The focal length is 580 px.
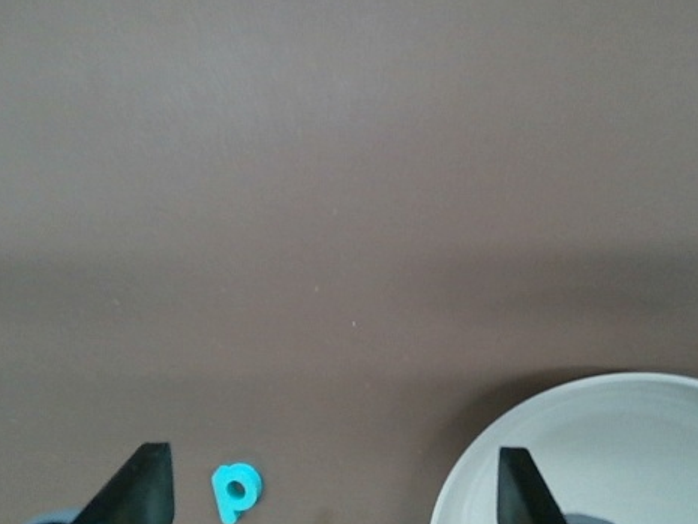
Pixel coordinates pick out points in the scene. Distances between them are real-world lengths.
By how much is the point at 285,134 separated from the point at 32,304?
17.6 centimetres

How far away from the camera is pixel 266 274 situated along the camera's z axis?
0.309 m

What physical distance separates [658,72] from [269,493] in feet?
0.973

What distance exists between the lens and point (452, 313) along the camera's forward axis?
0.295m

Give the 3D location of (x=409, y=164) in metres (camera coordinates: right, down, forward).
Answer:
(0.030, -0.048, 0.286)

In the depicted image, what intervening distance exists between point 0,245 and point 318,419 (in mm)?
202

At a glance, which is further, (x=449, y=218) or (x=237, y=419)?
(x=237, y=419)

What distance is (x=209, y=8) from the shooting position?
290 millimetres

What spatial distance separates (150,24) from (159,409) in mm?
207

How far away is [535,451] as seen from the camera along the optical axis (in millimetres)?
295

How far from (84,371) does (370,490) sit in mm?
174

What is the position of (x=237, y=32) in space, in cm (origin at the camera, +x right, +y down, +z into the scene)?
(-5.5, -11.5, 29.0)

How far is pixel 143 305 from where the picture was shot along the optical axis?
0.324m

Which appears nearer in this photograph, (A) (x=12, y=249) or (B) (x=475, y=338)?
(B) (x=475, y=338)

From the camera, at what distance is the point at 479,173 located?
281mm

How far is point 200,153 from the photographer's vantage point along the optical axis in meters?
0.304

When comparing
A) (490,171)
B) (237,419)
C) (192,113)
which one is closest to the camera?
(490,171)

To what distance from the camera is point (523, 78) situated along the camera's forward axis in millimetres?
270

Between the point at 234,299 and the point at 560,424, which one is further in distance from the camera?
the point at 234,299

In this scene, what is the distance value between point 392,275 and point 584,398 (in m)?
0.113

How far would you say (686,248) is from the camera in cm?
27.0

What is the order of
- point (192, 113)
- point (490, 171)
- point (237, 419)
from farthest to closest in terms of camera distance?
1. point (237, 419)
2. point (192, 113)
3. point (490, 171)

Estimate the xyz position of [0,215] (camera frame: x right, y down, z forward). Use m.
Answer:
(-0.193, -0.026, 0.329)
